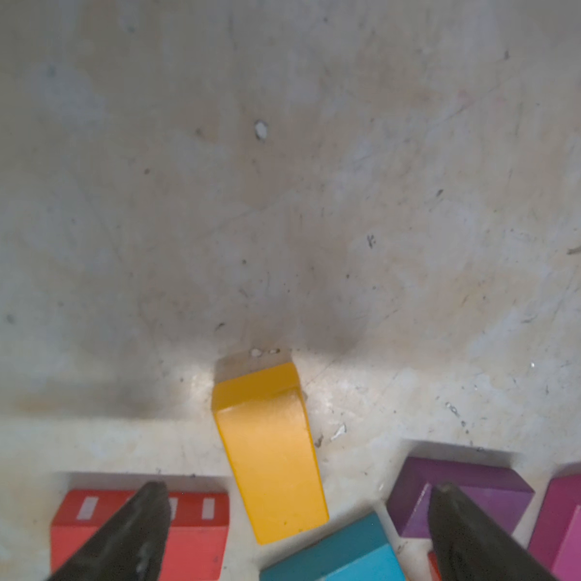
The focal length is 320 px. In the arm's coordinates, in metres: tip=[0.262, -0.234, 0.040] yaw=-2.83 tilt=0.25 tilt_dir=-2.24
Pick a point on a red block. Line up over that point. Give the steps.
Red block: at (196, 541)
Where the gripper would land: (280, 455)
Gap right in the image ≈ -0.030 m
Gap up in the image ≈ -0.034 m
Image right, in the arm's axes = (cos(yaw), sin(yaw)) = (cos(-2.83), sin(-2.83)) = (-0.952, -0.307)
Image up, in the arm's axes = (-sin(yaw), cos(yaw)) = (0.307, -0.952)
Move = gap right × image right + gap up × image up = -0.030 × (-0.952, -0.307) + (-0.034) × (0.307, -0.952) = (0.018, 0.042) m
Goal = tip + move = (0.262, -0.234) + (0.018, 0.042) = (0.280, -0.192) m
Length of the move = √(0.018² + 0.042²) = 0.046 m
Lined up before moving (within 0.02 m)? 0.046 ≥ 0.02, so no
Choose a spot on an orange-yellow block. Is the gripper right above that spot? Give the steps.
Orange-yellow block: at (257, 404)
Where the gripper would land: (280, 455)
Gap right in the image ≈ -0.007 m
Gap up in the image ≈ 0.019 m
Image right, in the arm's axes = (cos(yaw), sin(yaw)) = (cos(-2.83), sin(-2.83)) = (-0.952, -0.307)
Image up, in the arm's axes = (-sin(yaw), cos(yaw)) = (0.307, -0.952)
Move = gap right × image right + gap up × image up = -0.007 × (-0.952, -0.307) + 0.019 × (0.307, -0.952) = (0.012, -0.016) m
Goal = tip + move = (0.262, -0.234) + (0.012, -0.016) = (0.274, -0.250) m
Length of the move = √(0.012² + (-0.016)²) = 0.02000 m
Lined up (within 0.02 m)? 0.02000 ≥ 0.02, so no
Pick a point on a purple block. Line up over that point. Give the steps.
Purple block: at (496, 489)
Where the gripper would land: (280, 455)
Gap right in the image ≈ 0.094 m
Gap up in the image ≈ -0.035 m
Image right, in the arm's axes = (cos(yaw), sin(yaw)) = (cos(-2.83), sin(-2.83)) = (-0.952, -0.307)
Image up, in the arm's axes = (-sin(yaw), cos(yaw)) = (0.307, -0.952)
Move = gap right × image right + gap up × image up = 0.094 × (-0.952, -0.307) + (-0.035) × (0.307, -0.952) = (-0.100, 0.004) m
Goal = tip + move = (0.262, -0.234) + (-0.100, 0.004) = (0.162, -0.230) m
Length of the move = √((-0.100)² + 0.004²) = 0.100 m
Lined up before moving (within 0.02 m)? 0.100 ≥ 0.02, so no
